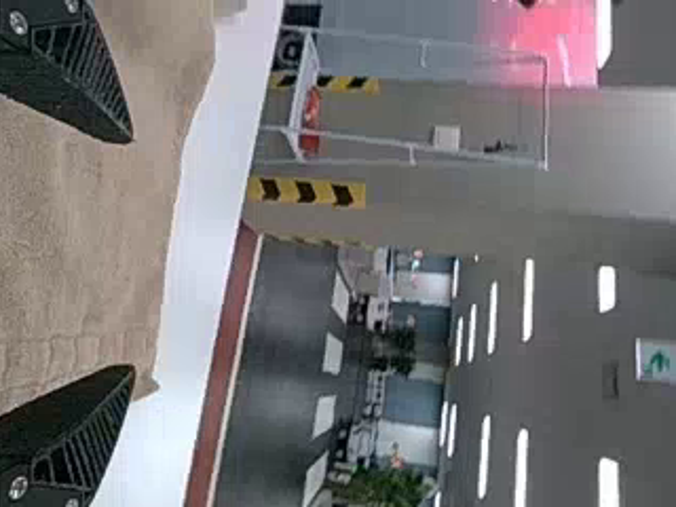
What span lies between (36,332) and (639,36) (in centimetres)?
386.6

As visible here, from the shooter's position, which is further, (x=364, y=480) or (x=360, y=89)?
(x=364, y=480)

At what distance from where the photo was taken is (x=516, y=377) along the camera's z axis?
6520 millimetres

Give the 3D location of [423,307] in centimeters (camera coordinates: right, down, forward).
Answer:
(228.1, 145.2, 1253.8)

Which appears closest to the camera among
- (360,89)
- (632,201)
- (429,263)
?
(632,201)

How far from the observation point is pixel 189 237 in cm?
49.5

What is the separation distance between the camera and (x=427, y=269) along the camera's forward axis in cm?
1252.0

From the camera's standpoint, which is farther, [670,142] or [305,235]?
[305,235]

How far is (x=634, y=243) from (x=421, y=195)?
1094mm

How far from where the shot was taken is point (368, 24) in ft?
8.14

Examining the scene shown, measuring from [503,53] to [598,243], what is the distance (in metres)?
1.07

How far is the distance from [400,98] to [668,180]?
4.168ft

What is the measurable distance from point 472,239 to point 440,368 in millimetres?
11140

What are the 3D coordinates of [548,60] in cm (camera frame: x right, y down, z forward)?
(98.5, -91.1, 219.7)

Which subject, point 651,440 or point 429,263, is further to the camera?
point 429,263

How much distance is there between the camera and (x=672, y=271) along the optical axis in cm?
262.1

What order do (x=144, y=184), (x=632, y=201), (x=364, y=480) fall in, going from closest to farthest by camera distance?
(x=144, y=184)
(x=632, y=201)
(x=364, y=480)

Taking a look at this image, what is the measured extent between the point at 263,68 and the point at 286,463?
4.85 metres

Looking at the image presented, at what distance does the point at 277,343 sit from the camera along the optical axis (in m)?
4.05

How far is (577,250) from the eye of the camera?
8.317 feet

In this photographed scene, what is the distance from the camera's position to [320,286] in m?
5.68

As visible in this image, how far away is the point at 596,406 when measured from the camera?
391.3 cm

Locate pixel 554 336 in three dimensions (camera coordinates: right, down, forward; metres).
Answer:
(2.379, 0.921, 5.181)
